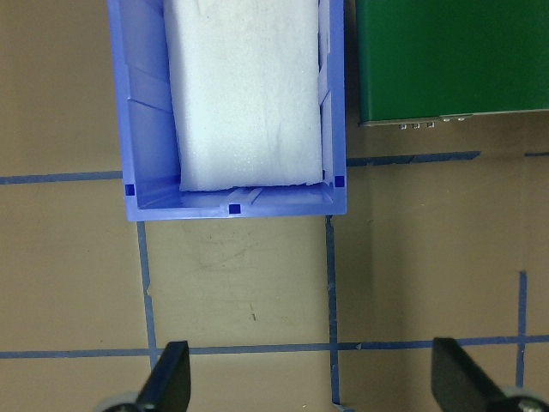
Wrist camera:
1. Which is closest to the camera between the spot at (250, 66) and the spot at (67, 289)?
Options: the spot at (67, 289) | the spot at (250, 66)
the spot at (250, 66)
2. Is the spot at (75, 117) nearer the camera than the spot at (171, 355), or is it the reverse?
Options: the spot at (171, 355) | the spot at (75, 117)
the spot at (171, 355)
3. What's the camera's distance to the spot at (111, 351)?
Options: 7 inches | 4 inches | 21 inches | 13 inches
21 inches
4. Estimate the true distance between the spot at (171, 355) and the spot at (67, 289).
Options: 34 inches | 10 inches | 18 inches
18 inches
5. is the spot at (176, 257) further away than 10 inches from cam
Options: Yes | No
Yes
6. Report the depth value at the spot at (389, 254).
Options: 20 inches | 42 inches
20 inches
